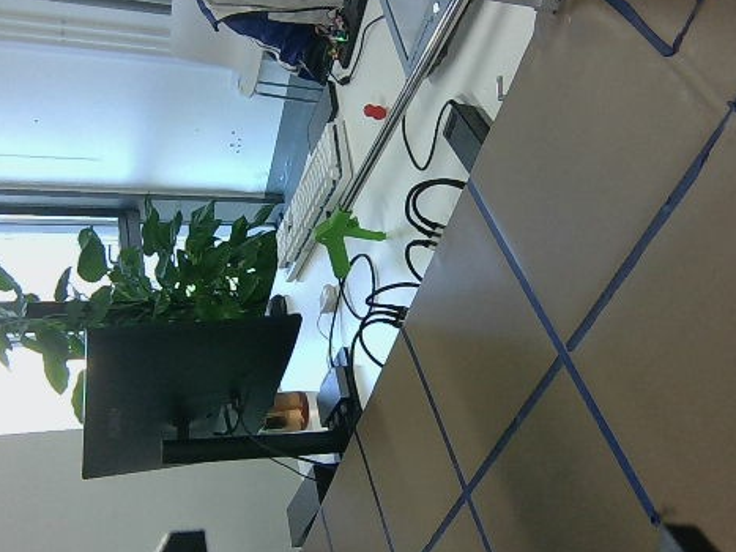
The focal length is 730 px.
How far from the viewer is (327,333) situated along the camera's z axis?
1.43 meters

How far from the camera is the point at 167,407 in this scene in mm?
1219

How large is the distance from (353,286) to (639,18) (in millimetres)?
810

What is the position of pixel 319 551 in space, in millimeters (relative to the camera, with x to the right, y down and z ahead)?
(-86, 483, 1286)

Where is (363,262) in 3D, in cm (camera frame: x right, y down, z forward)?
(-0.8, -2.3, 125.4)

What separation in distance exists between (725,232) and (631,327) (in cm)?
11.1

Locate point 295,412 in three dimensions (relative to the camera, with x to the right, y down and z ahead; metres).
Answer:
(-0.153, 0.287, 1.545)

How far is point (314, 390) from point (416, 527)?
2.030ft

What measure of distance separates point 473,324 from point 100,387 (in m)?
0.64

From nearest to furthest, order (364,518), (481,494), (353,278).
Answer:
(481,494) → (364,518) → (353,278)

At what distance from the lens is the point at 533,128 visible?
0.67 metres

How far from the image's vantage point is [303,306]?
1578mm

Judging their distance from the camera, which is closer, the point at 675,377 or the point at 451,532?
the point at 675,377

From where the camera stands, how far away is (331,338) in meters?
1.41

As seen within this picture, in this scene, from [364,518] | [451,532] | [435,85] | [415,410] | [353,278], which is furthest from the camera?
[353,278]

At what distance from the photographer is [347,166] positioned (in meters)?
1.30

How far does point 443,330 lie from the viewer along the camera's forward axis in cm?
84.1

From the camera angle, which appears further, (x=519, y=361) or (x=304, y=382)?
(x=304, y=382)

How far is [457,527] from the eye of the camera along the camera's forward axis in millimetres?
814

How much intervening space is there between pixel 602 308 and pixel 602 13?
0.24 metres

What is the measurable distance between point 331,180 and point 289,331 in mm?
326

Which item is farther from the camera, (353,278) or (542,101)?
(353,278)

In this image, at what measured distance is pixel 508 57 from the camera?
0.84 metres
